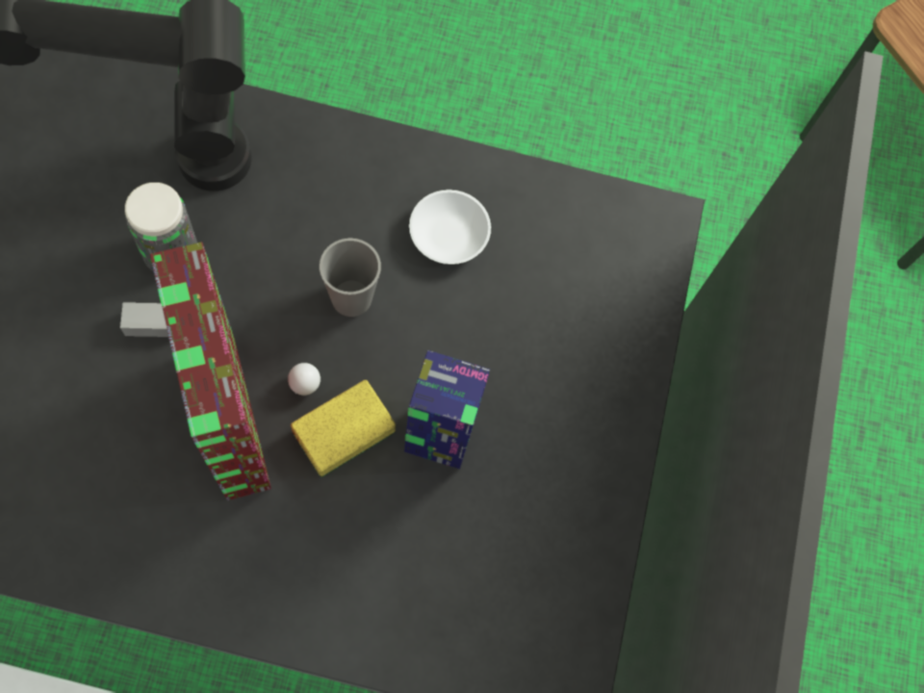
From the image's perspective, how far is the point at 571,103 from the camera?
272.8cm

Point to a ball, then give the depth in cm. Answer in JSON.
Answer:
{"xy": [303, 378], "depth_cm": 141.8}

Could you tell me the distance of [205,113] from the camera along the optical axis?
54.69 inches

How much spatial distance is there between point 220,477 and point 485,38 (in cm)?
176.0

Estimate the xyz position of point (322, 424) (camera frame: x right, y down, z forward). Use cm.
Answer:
(-17.0, 9.6, 140.6)

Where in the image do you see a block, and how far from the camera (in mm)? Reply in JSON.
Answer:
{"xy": [143, 320], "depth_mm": 1439}

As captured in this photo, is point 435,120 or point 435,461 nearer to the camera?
point 435,461

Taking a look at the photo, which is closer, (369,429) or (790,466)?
(790,466)

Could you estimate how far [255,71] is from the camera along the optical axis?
2.694 metres

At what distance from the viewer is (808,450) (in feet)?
3.576

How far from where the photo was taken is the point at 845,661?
2330mm

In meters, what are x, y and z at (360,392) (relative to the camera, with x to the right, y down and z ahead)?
(-0.126, 0.057, 1.423)

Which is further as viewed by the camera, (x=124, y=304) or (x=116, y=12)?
(x=124, y=304)

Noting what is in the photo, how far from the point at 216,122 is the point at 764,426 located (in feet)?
2.459

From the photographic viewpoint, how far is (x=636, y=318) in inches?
59.87

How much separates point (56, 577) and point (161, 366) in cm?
28.4

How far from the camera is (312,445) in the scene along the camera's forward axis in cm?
139.6

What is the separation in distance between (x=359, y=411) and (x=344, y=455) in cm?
5.9

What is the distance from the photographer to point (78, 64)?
1588mm
